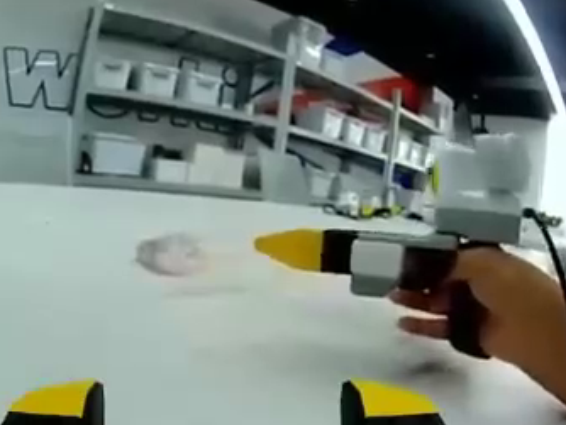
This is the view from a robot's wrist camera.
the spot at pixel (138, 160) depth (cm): 239.2
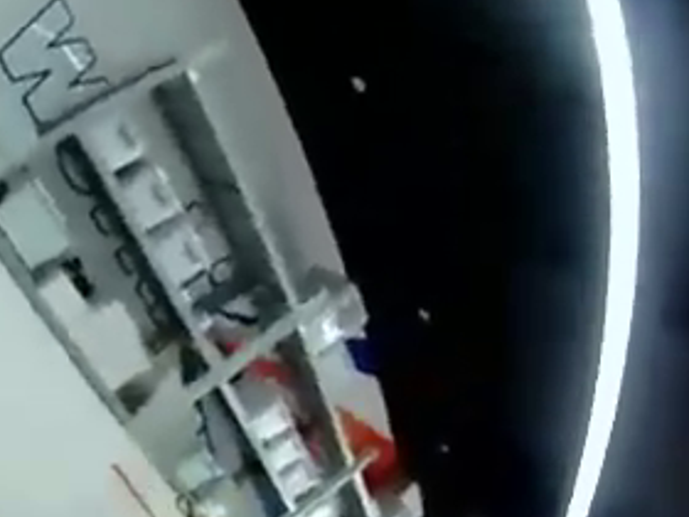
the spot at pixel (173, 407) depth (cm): 195.6
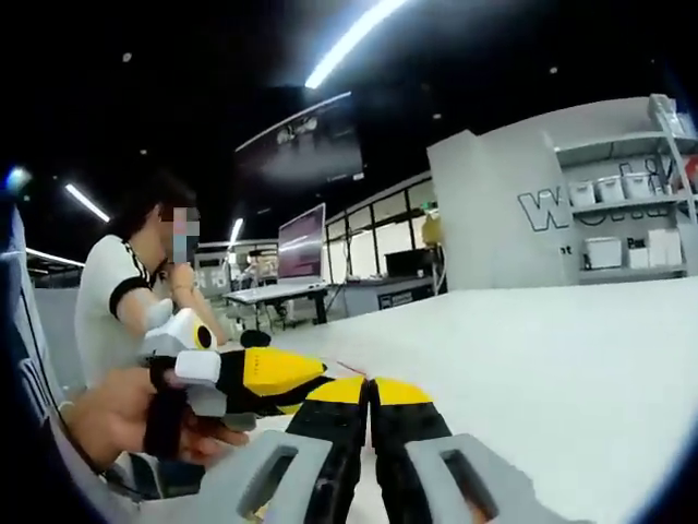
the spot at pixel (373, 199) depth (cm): 481.6
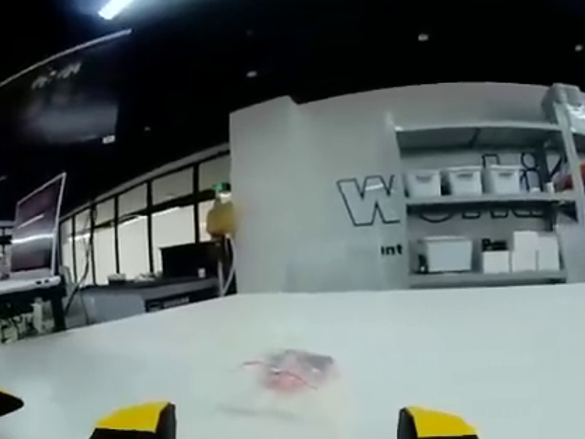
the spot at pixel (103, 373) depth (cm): 29.6
